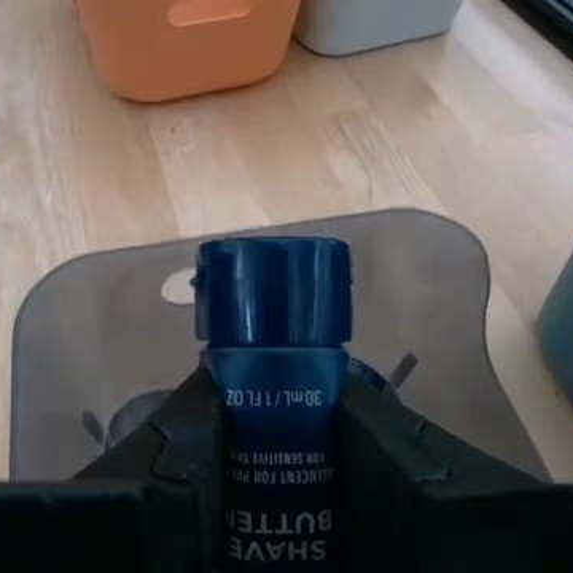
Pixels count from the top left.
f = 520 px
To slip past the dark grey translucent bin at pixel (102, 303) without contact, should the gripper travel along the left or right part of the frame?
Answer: right
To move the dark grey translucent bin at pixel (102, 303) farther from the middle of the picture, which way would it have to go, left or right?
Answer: left
